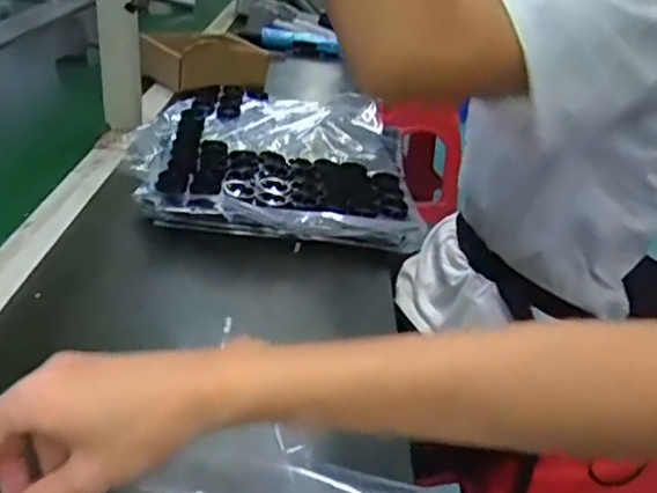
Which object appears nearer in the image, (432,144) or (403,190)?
(403,190)

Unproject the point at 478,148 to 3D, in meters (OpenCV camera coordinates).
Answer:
(0.164, -0.107, 0.760)

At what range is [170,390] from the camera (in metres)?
0.325

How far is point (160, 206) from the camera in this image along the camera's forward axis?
0.665 meters

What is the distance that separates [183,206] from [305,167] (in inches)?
5.99

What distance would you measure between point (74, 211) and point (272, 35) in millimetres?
815

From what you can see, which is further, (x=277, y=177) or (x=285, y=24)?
(x=285, y=24)

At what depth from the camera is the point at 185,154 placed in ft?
2.423

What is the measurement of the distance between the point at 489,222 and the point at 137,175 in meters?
0.387

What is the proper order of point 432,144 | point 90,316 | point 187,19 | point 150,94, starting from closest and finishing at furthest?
point 90,316 < point 150,94 < point 187,19 < point 432,144

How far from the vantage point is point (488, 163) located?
2.406ft

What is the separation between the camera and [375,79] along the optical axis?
518mm

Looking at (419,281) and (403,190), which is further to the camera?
(419,281)

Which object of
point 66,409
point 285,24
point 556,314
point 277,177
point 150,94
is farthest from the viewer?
point 285,24

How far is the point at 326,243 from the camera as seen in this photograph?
2.223 ft

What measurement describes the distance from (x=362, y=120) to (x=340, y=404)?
24.48 inches

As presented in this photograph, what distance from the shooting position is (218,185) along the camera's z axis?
669 millimetres

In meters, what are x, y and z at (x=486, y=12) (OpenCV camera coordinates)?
(0.114, -0.170, 0.503)

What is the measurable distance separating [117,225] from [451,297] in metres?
0.401

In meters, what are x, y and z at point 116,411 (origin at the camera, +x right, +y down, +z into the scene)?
(-0.098, 0.076, 0.321)

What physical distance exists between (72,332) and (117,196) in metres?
0.192

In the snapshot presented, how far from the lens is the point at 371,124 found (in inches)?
35.86

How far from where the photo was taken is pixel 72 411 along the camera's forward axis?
32.0 centimetres
